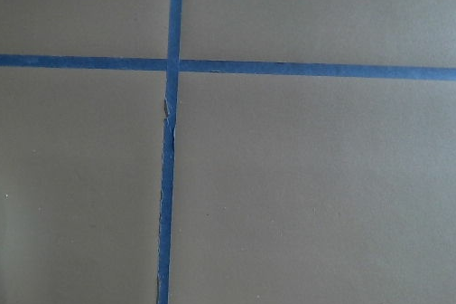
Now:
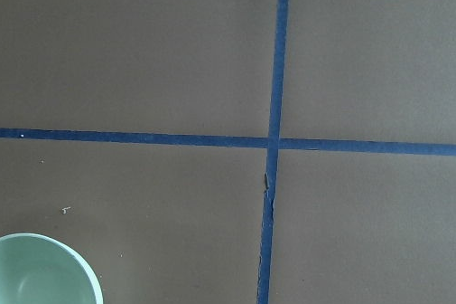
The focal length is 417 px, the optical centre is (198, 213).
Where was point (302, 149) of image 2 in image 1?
[204, 72]
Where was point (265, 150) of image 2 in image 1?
[163, 73]
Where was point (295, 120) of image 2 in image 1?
[196, 39]
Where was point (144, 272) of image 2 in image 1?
[34, 213]
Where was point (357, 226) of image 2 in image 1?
[262, 155]
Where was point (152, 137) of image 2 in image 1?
[36, 59]
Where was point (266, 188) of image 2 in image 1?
[166, 116]
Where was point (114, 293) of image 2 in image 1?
[0, 238]
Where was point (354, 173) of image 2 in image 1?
[259, 97]
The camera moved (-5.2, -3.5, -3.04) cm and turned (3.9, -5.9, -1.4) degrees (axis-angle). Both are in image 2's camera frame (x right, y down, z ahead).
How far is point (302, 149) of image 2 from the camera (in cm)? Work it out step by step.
In image 1: (204, 72)
Lens distortion: small
With the camera's turn undone = (204, 72) rotated by (-3.9, 5.9, 1.4) degrees = (250, 103)
Parallax in x = 250 - 302 = -52 px
Pixels from centre = 250 - 198 = 52 px
Depth = (focal length * move right - pixels from centre * move ahead) / parallax = (417 * (-5.2) - 52 * (-3.04)) / (-52) = (-2168.4 - (-158.08)) / (-52) = -2010.32 / (-52) = 38.7 cm
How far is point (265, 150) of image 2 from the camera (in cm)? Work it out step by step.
In image 1: (163, 73)
Lens distortion: small
With the camera's turn undone = (163, 73) rotated by (-3.9, 5.9, 1.4) degrees = (209, 104)
Parallax in x = 209 - 265 = -56 px
Pixels from centre = 209 - 198 = 11 px
Depth = (focal length * move right - pixels from centre * move ahead) / parallax = (417 * (-5.2) - 11 * (-3.04)) / (-56) = (-2168.4 - (-33.44)) / (-56) = -2134.96 / (-56) = 38.1 cm
